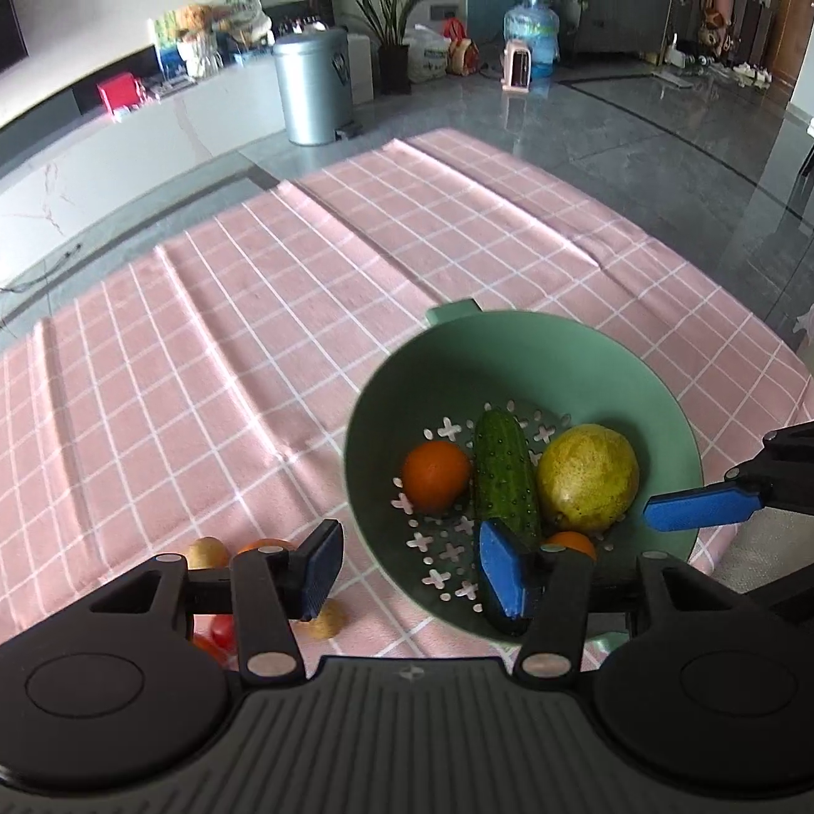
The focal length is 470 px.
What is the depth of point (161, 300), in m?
0.42
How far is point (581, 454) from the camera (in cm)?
25.3
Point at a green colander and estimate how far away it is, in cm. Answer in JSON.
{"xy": [545, 369], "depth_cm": 30.6}
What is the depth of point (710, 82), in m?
2.39
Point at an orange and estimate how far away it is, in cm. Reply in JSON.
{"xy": [437, 468], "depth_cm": 27.0}
